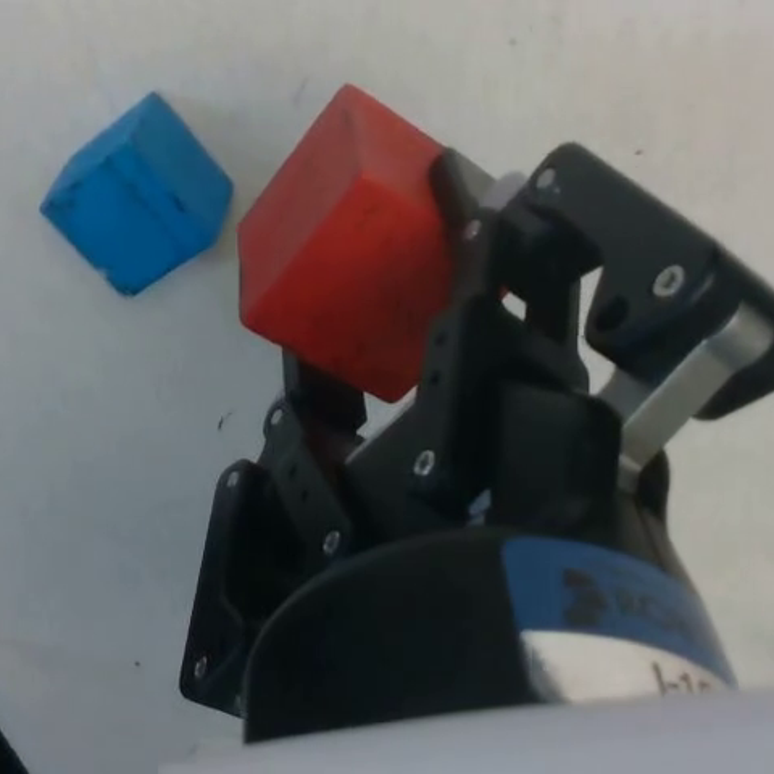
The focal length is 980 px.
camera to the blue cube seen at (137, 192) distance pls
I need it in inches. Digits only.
14.4
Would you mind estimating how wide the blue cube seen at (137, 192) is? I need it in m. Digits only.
0.066
